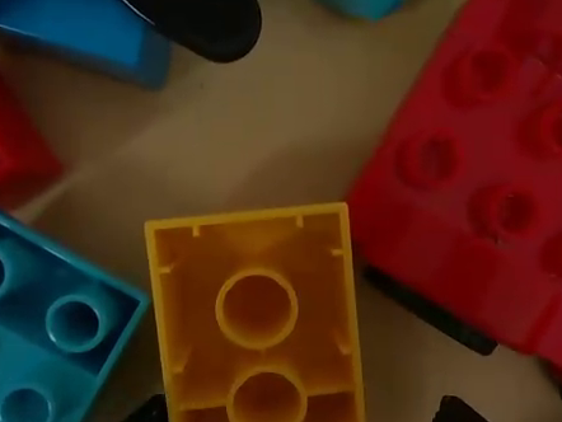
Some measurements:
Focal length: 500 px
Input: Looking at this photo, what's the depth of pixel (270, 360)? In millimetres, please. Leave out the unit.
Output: 82
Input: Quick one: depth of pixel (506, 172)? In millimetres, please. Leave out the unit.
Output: 82
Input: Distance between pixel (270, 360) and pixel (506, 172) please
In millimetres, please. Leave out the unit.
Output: 51
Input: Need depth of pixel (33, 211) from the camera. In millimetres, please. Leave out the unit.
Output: 102
